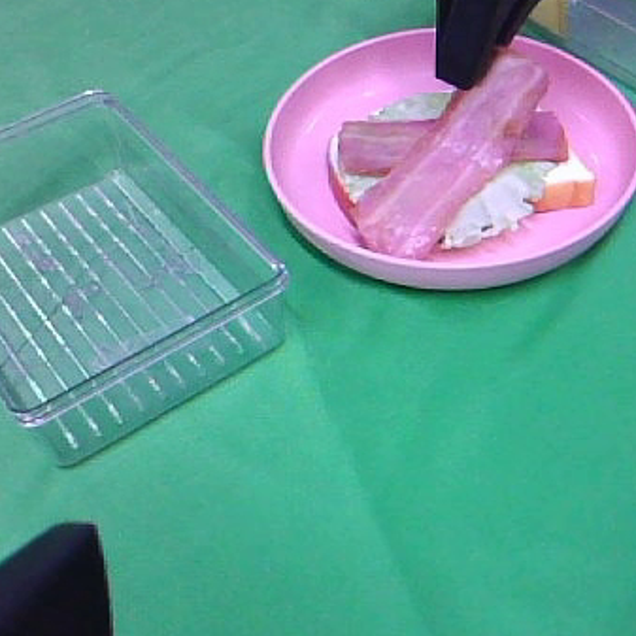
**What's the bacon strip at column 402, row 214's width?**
4.1 cm

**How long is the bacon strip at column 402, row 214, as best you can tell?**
13.5 cm

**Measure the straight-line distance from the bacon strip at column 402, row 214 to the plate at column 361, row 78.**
13.3 cm

